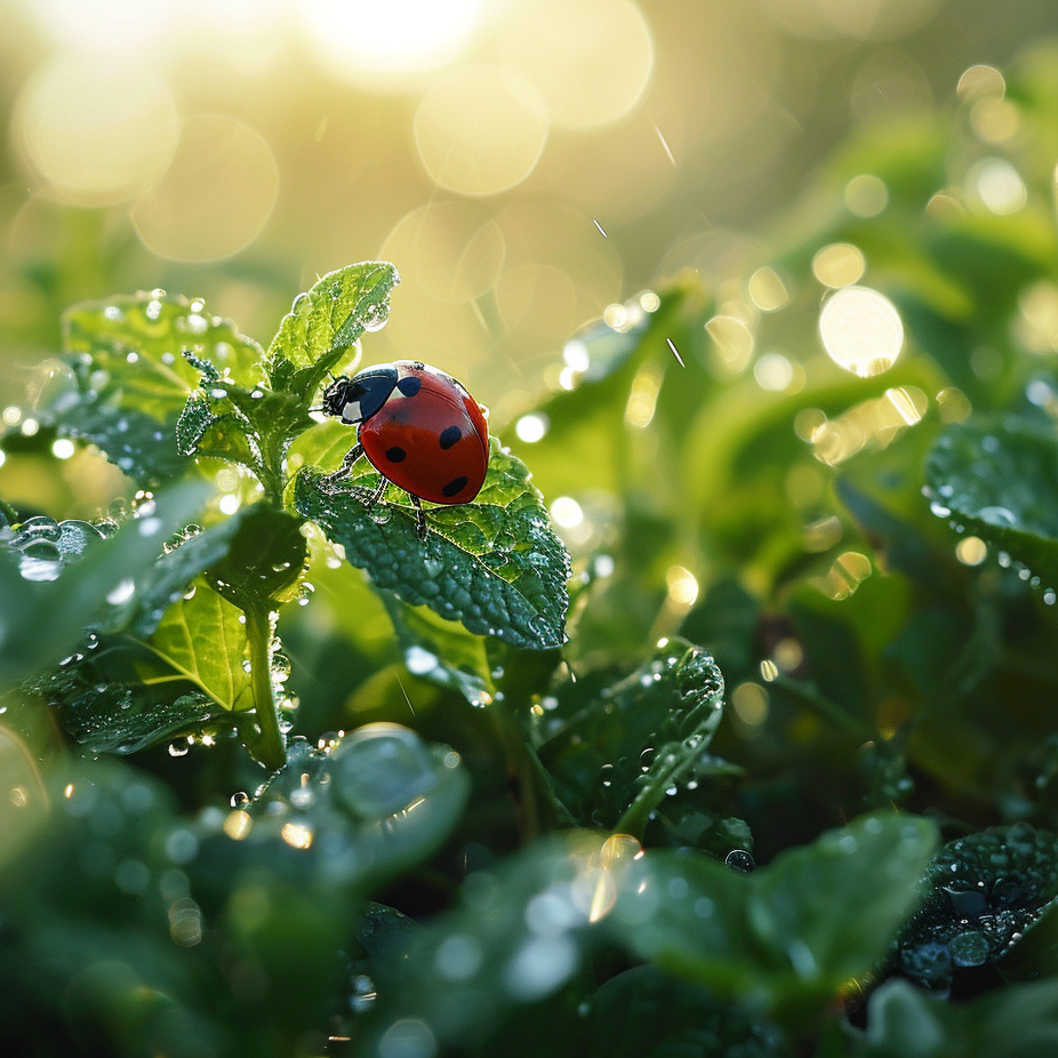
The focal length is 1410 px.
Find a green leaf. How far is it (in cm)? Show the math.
Location: (779, 911)
Endpoints: (625, 943), (921, 874)
Size in the image = sqrt((921 - 625)^2 + (943 - 874)^2) = 304 px
True size ≈ 1.0 cm
Depth = focal length * true size / size in the image = 1410 * 1.0 / 304 = 4.6 cm
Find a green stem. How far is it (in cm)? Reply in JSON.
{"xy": [262, 690], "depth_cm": 5.8}
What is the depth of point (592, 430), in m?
0.08
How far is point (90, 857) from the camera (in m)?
0.05
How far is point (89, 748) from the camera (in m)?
0.06
